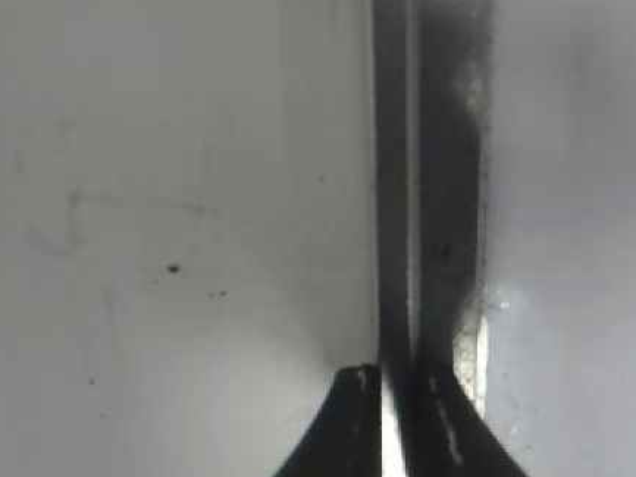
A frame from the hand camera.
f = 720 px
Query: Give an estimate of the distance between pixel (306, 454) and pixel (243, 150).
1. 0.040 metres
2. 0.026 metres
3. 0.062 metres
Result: 1
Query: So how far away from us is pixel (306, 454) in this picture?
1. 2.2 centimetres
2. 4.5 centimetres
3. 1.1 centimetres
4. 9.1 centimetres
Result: 4
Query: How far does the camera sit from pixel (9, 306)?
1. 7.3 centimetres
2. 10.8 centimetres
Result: 2
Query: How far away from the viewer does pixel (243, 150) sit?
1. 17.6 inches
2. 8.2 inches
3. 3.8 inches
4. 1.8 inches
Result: 3
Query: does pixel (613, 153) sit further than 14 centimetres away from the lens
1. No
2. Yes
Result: 1
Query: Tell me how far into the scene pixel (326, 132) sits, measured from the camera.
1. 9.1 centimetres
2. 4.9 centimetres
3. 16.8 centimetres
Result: 1
